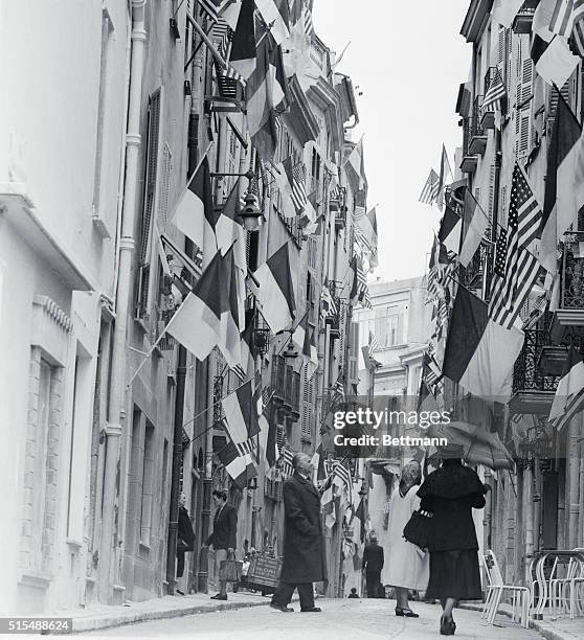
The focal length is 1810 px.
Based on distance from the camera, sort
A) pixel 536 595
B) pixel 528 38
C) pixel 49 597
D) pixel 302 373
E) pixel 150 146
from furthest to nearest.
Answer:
pixel 302 373 → pixel 528 38 → pixel 536 595 → pixel 150 146 → pixel 49 597

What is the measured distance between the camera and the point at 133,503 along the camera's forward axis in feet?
76.2

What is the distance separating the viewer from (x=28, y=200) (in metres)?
12.5

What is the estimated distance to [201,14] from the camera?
1228 inches

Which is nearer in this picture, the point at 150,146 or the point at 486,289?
the point at 150,146

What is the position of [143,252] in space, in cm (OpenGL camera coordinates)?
(-183, 83, -2228)

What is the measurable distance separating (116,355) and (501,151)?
28.4 metres

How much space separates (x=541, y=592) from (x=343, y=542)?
56.9 meters

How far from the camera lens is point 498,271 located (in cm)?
3494

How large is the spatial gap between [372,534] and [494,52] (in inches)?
550

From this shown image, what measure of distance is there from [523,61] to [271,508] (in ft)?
63.8

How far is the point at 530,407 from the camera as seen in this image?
36219 mm

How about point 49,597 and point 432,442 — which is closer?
point 49,597

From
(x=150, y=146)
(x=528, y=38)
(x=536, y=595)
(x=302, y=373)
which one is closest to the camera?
(x=150, y=146)

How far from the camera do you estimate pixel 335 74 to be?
78000 mm

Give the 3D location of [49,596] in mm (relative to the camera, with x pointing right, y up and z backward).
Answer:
(-2115, -2416, -15766)

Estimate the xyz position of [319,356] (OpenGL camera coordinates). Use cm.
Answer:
(111, -144, -7219)

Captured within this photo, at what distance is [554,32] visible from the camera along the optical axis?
21766 mm

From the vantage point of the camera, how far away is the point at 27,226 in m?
13.3

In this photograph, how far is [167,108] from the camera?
993 inches

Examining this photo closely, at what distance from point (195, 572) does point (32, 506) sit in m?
19.6

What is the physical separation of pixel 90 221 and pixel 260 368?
1301 inches
